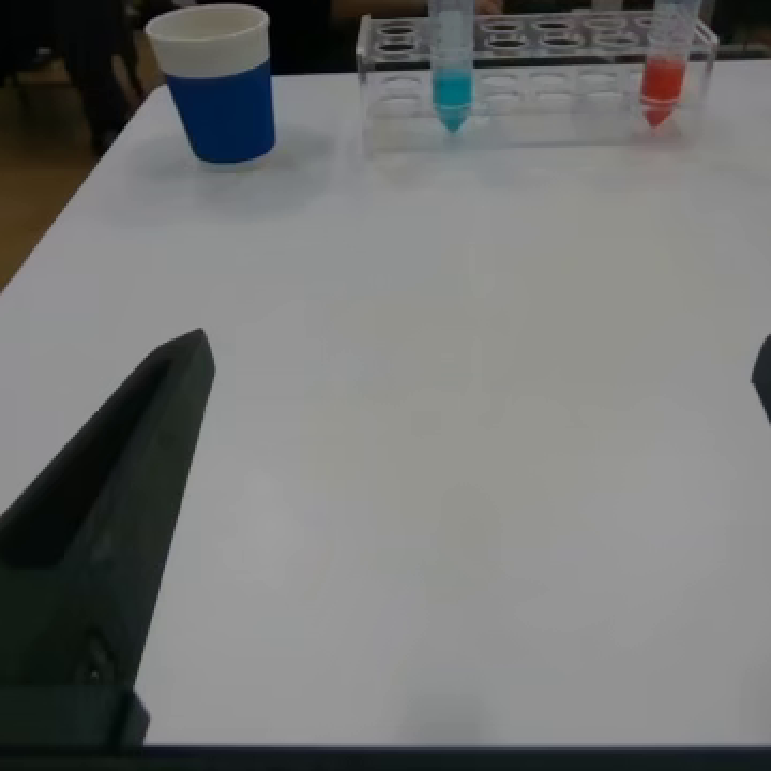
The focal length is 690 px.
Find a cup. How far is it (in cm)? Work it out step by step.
Location: (215, 97)
Opposite edges: (169, 87), (271, 81)
Apparent size = √((271 - 169)² + (87 - 81)²) = 102 px
Physical size ≈ 6.6 cm
Distance from the camera = focal length × physical size / apparent size = 690 × 6.6 / 102 = 44.6 cm
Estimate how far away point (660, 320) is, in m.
0.352
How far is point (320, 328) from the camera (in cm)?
35.4
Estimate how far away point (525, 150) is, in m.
0.494
